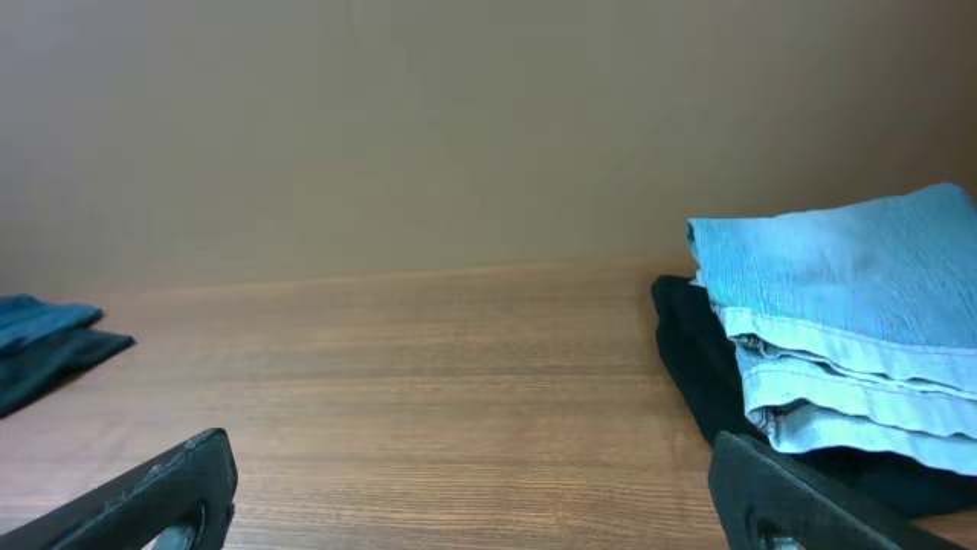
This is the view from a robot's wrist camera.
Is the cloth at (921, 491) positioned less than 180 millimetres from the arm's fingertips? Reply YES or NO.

NO

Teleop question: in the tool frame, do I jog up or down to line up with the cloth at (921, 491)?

down

